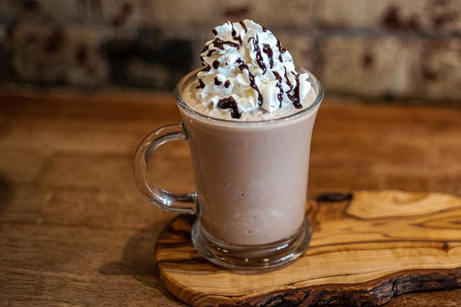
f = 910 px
the creamy coffee drink how wide
Give it in inches. 2.9 inches
To pick up the whipped cream swirl, how wide is it across? Give it in inches. 2.6 inches
Please work out how wide the glass mug seen at 239,182 is. Give it in inches. 4.4 inches
Checking: how far is the mug rim from my camera right now? Give it in inches. 20.2 inches
How far off is the creamy coffee drink from whoever took this picture? Give it in inches. 20.4 inches
Work out how long the mug base is. Give it in inches. 2.7 inches
How far into the scene is the wooden serving board seen at 348,254, counting from the camera? Give it in inches. 22.1 inches
Give an estimate of the overall length of the mug rim. Give it in inches. 3.4 inches
